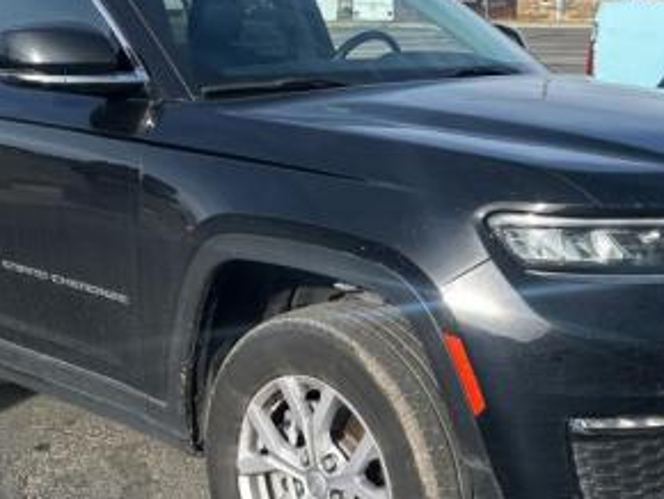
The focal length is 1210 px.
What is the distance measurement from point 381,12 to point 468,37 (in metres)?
0.35

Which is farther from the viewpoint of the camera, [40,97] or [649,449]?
[40,97]

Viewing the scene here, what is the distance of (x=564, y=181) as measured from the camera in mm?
2582

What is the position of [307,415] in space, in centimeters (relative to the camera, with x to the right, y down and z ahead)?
(-6, 40, 297)

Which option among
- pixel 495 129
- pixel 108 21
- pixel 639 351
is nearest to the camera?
pixel 639 351

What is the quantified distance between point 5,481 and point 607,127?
2344mm

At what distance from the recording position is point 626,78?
7.45 metres

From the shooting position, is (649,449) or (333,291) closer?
(649,449)

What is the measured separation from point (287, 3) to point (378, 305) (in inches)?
54.8

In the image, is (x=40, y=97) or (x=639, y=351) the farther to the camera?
(x=40, y=97)

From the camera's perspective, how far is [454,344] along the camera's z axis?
2.59 m

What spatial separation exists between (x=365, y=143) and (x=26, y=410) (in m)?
2.44

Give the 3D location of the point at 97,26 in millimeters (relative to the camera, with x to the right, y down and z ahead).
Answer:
(-681, -650, 3545)

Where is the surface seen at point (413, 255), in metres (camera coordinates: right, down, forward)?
(0.18, 0.01, 2.65)

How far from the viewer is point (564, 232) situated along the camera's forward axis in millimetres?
2568

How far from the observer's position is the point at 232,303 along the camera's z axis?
10.8ft

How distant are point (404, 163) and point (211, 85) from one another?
2.67 ft

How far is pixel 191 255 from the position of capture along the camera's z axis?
319cm

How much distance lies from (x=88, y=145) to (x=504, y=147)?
130 centimetres

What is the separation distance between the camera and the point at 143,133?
333 centimetres

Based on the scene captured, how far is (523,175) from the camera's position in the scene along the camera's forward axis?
2617 mm

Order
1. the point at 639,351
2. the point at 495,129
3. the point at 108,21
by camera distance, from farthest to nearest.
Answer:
the point at 108,21, the point at 495,129, the point at 639,351

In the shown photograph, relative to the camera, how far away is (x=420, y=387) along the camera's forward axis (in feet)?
8.84
